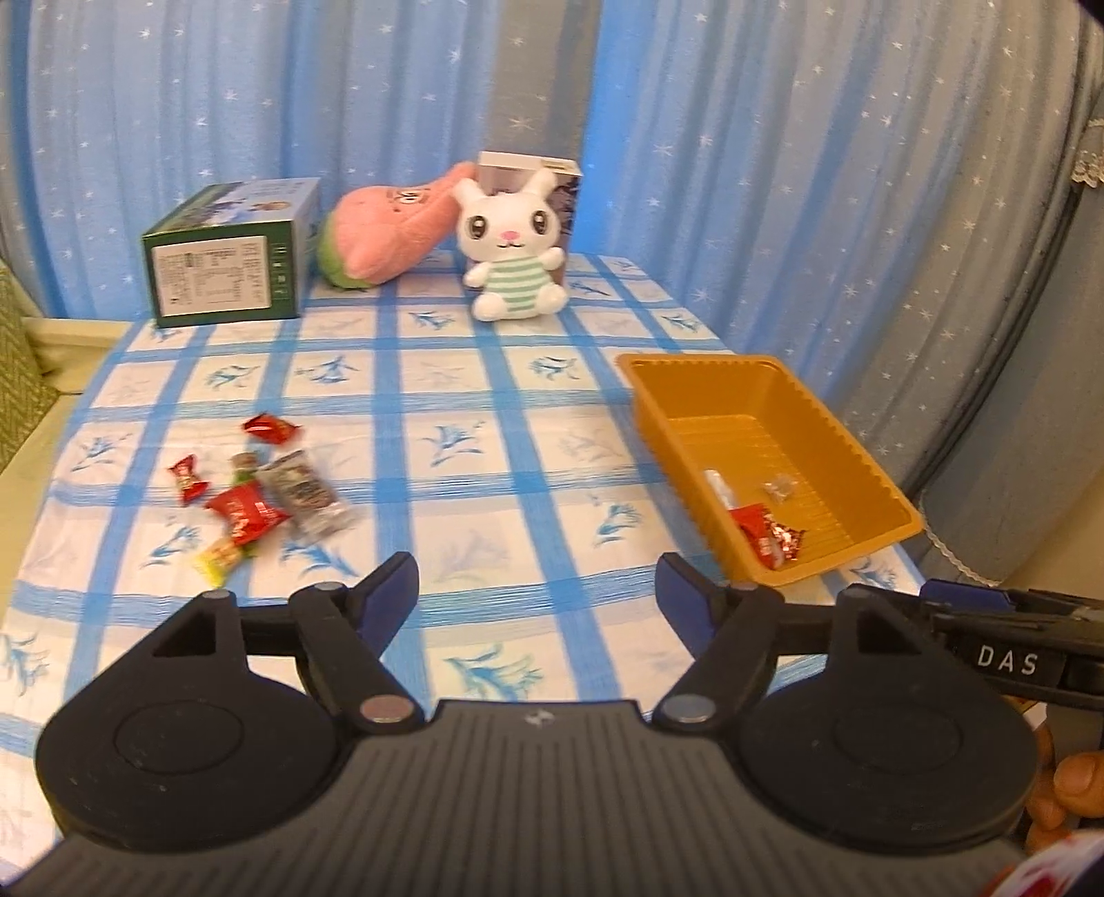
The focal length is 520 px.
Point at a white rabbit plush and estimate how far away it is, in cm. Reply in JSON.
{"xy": [508, 232], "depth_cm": 57.3}
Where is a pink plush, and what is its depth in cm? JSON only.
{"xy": [377, 232], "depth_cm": 59.5}
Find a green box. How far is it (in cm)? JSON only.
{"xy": [232, 253], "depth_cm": 50.0}
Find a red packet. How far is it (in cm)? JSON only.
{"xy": [243, 506], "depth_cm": 32.6}
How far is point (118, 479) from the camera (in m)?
0.342
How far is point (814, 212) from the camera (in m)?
0.825
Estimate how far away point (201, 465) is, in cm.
37.9
